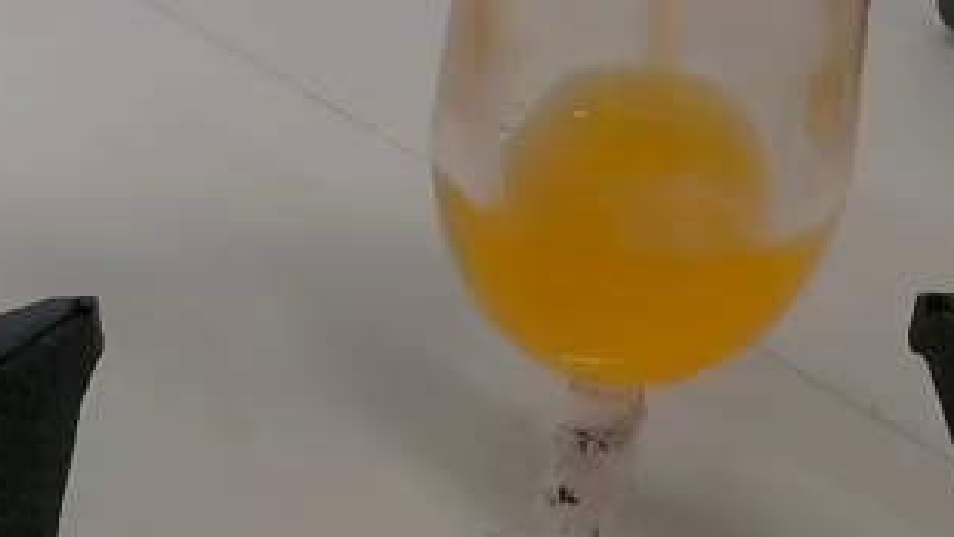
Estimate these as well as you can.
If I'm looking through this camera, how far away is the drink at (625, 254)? 18.0 cm.
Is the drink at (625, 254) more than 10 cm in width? No.
